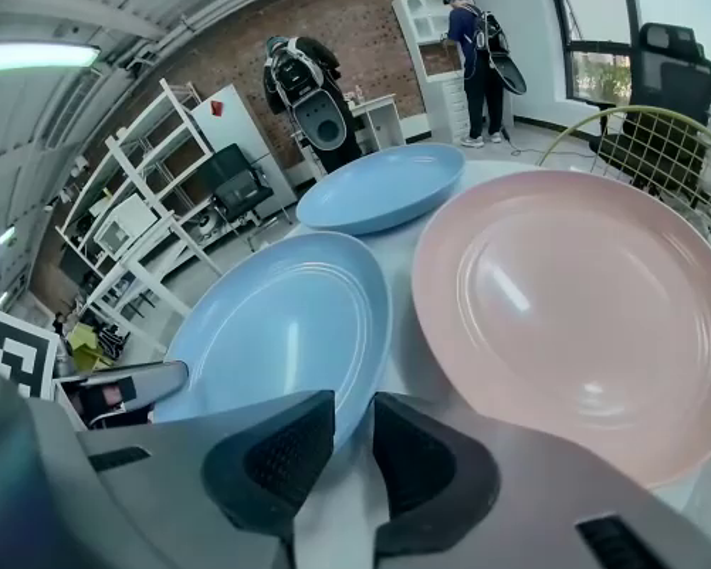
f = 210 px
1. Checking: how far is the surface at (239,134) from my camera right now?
1.79 metres
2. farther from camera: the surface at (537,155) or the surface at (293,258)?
the surface at (537,155)
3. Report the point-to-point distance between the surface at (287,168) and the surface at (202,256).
1.83 metres
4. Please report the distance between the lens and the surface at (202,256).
1.43 metres
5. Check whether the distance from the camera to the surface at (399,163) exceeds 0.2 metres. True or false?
true
